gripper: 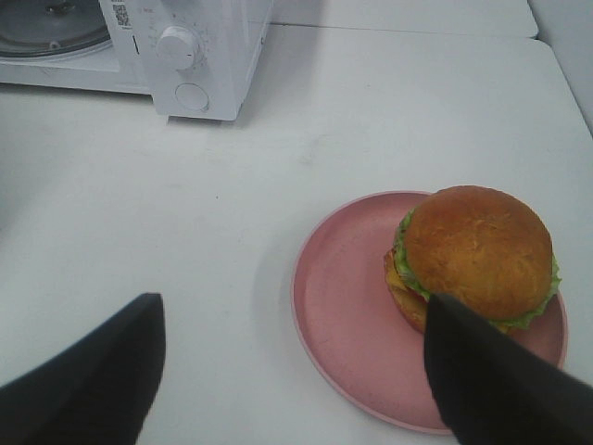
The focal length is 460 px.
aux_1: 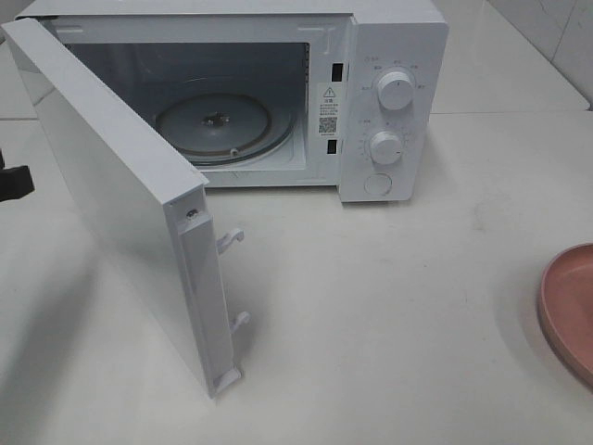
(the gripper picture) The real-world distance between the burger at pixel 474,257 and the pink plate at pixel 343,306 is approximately 0.12 meters.
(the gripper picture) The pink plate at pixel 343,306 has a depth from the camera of 0.38 meters.
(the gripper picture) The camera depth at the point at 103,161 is 0.51 meters.
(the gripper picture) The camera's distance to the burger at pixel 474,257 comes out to 0.31 meters.
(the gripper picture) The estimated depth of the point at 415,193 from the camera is 0.43 meters.
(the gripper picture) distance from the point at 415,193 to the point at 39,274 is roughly 0.34 meters
